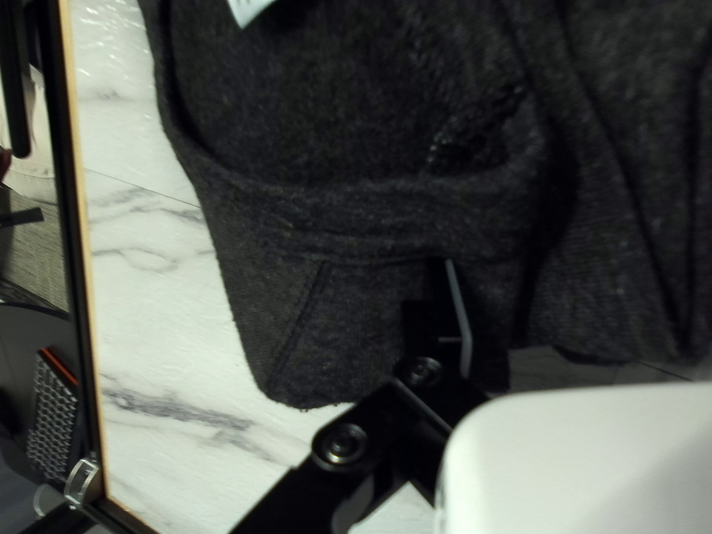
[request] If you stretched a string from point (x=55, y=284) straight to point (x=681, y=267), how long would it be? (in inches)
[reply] 91.6 in.
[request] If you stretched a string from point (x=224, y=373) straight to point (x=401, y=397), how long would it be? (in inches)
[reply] 8.9 in.
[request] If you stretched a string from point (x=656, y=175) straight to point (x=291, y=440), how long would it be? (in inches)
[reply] 9.3 in.
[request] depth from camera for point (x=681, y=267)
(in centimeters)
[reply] 12.6 cm.
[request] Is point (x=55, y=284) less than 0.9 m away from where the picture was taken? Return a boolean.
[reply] False
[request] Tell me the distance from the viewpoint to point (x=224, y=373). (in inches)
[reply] 12.1 in.
